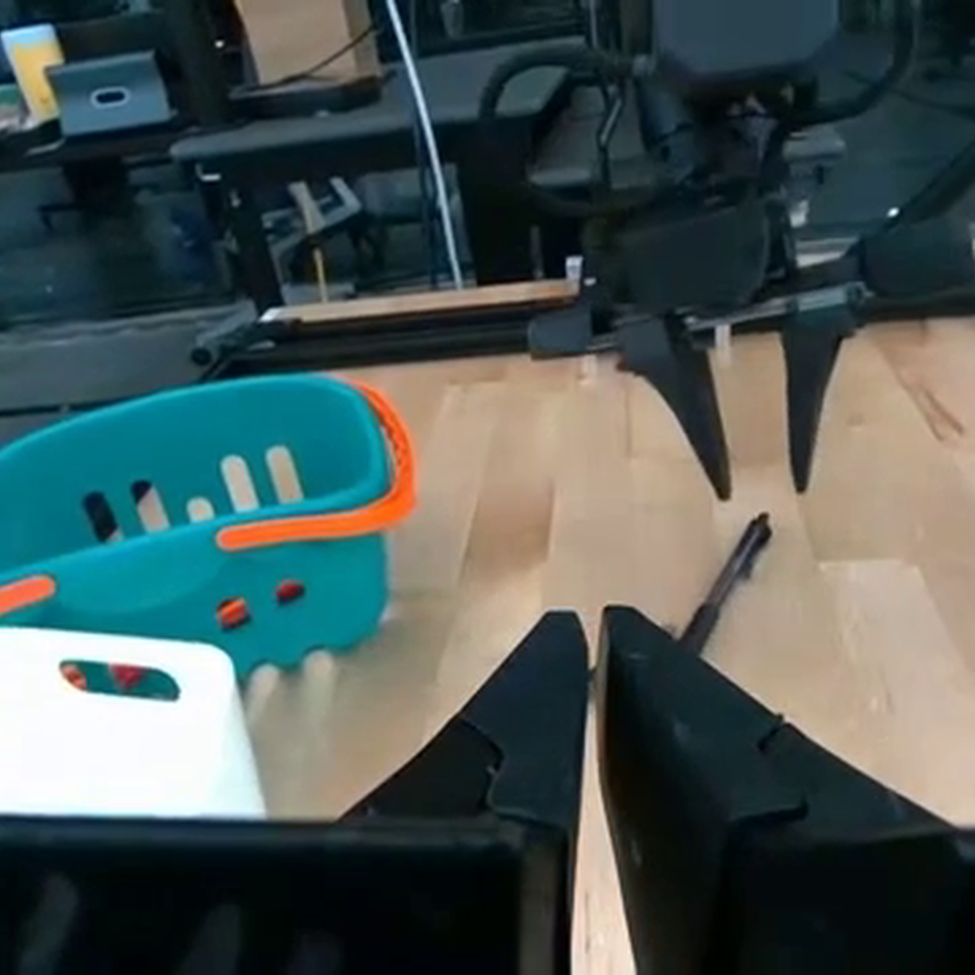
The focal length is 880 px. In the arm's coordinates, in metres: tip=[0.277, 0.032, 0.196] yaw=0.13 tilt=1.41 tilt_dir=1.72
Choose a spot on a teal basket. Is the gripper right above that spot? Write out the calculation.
Teal basket: at (285, 478)
Where the gripper would land: below the picture
Offset right in the picture ≈ -0.163 m
Offset up in the picture ≈ 0.368 m
Picture right, in the arm's axes = (cos(yaw), sin(yaw)) = (cos(0.13), sin(0.13)) = (0.992, 0.130)
Picture up, in the arm's axes = (-sin(yaw), cos(yaw)) = (-0.130, 0.992)
Move = offset right * picture right + offset up * picture up = -0.163 * (0.992, 0.130) + 0.368 * (-0.130, 0.992) = (-0.210, 0.344) m
Goal = tip + move = (0.277, 0.032) + (-0.210, 0.344) = (0.067, 0.376) m
Distance to move = sqrt((-0.210)^2 + 0.344^2) = 0.403 m
Lined up (within 0.02 m)? 0.403 >= 0.02, so no
